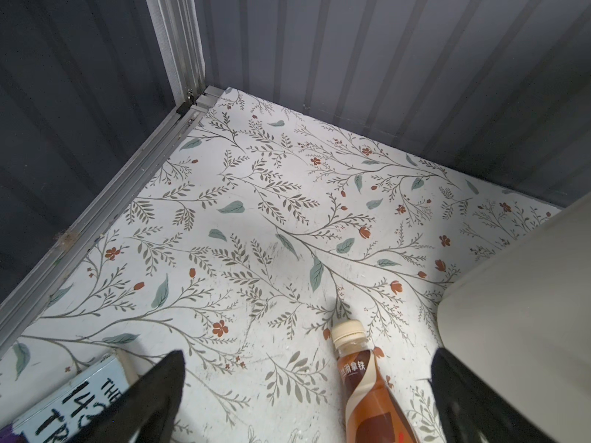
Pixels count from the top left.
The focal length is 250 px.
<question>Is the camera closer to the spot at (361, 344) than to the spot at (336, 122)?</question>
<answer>Yes.</answer>
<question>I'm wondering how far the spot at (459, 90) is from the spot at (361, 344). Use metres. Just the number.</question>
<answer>0.352</answer>
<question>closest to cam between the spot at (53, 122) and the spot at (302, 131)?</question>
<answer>spot at (53, 122)</answer>
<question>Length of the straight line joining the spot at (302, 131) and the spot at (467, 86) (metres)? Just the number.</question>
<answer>0.243</answer>
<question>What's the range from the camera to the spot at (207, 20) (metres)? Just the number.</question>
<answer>0.383</answer>
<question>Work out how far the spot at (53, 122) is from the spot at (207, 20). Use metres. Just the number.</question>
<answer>0.249</answer>
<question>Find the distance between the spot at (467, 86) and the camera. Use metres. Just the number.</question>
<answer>0.339</answer>
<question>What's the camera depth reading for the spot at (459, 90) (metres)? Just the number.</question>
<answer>0.346</answer>
